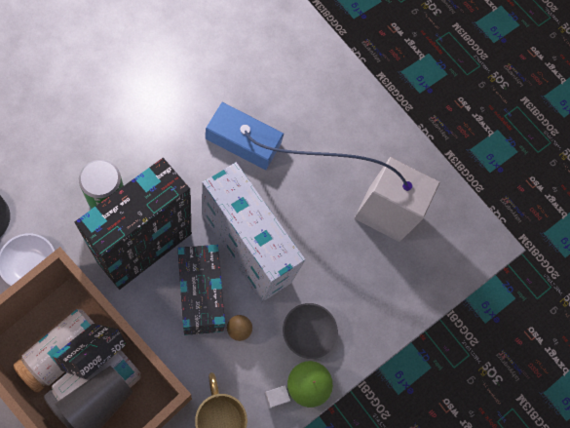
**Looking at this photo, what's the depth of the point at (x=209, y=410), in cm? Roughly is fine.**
That's 103 cm.

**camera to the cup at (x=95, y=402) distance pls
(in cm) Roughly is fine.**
Maybe 88 cm.

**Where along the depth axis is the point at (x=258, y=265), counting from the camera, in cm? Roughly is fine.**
It's roughly 98 cm from the lens.

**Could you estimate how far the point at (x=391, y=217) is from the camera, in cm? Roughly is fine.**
Estimated at 111 cm.

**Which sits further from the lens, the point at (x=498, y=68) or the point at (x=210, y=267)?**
The point at (x=498, y=68) is the farther one.

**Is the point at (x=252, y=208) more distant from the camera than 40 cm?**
yes

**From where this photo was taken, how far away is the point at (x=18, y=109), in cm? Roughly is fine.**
I'd say 117 cm.

